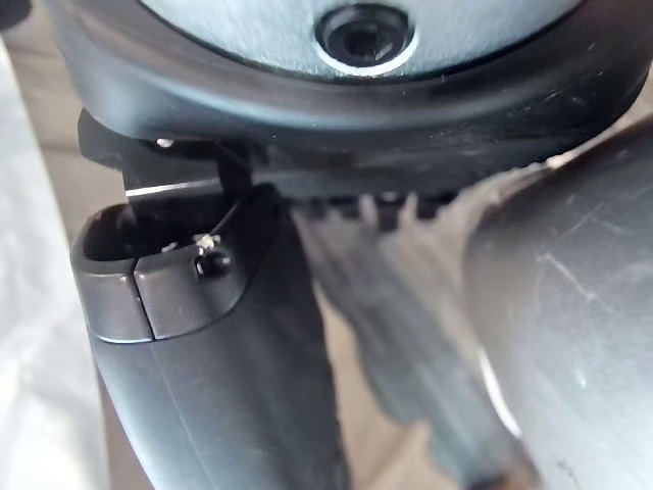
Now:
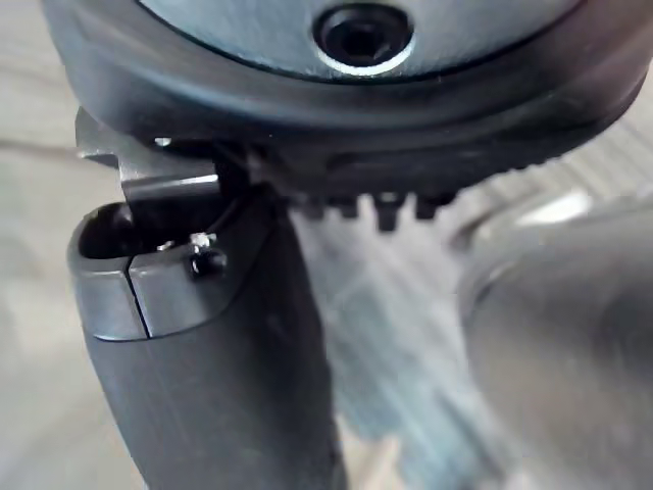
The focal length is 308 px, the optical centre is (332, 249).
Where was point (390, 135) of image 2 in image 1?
on the gripper
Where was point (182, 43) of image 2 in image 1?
on the gripper
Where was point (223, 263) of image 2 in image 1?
on the gripper
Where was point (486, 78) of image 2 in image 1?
on the gripper
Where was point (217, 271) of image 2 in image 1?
on the gripper
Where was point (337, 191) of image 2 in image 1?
on the gripper
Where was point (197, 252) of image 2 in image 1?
on the gripper
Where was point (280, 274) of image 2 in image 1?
on the gripper
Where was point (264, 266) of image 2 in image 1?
on the gripper
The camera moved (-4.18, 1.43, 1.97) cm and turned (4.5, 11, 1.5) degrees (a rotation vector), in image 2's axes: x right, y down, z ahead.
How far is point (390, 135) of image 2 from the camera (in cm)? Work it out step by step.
Match in image 1: it moves with the camera, so can't triangulate
Estimated depth ≈ 5.3 cm
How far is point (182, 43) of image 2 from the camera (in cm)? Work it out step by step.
Match in image 1: it moves with the camera, so can't triangulate
Estimated depth ≈ 4.3 cm
